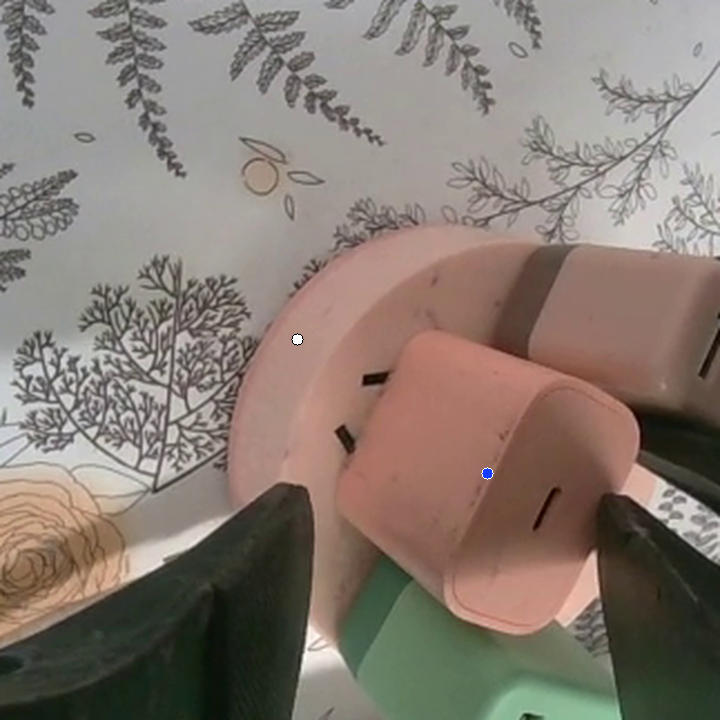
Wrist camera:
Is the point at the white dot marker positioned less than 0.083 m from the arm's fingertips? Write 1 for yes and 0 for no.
1
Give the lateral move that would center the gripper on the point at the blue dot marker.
My estimate is 0.006 m to the right.
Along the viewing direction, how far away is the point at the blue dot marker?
It's roughly 0.137 m from the lens.
